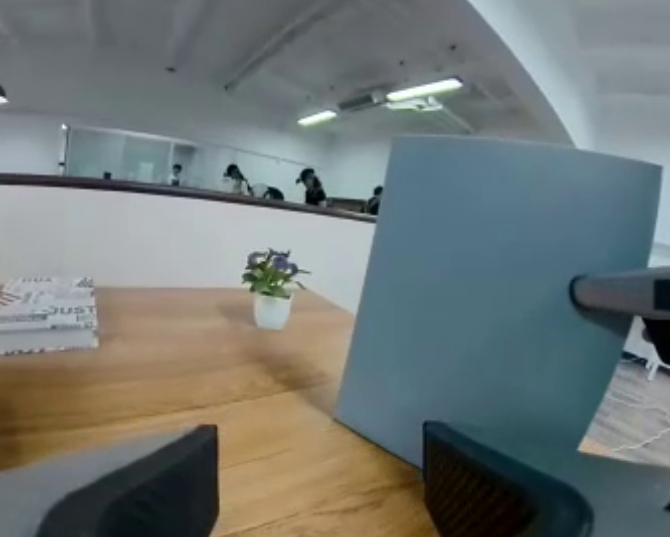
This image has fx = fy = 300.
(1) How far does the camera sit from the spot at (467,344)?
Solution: Approx. 24.8 centimeters
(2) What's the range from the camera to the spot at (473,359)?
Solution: Approx. 24.4 centimeters
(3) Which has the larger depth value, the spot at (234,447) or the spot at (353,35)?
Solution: The spot at (353,35)
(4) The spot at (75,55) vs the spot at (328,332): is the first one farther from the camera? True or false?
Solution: True
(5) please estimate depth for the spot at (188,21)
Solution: Approx. 324.0 centimeters
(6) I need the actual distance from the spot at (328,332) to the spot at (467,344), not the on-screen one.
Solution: Approx. 38.4 centimeters
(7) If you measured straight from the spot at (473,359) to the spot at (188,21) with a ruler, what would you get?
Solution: Approx. 508.4 centimeters
